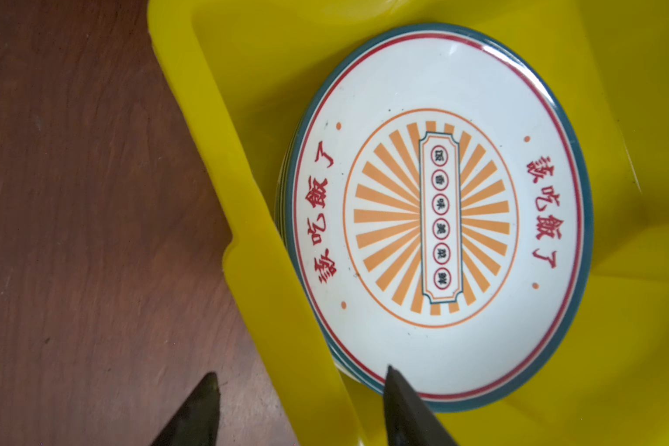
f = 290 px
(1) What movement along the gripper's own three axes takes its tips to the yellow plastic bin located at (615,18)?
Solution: 11in right / 5in up / 9in forward
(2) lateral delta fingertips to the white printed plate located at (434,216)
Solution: 3in right
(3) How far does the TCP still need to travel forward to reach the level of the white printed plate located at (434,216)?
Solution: ~4in
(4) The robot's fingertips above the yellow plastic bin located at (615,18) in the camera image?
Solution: no
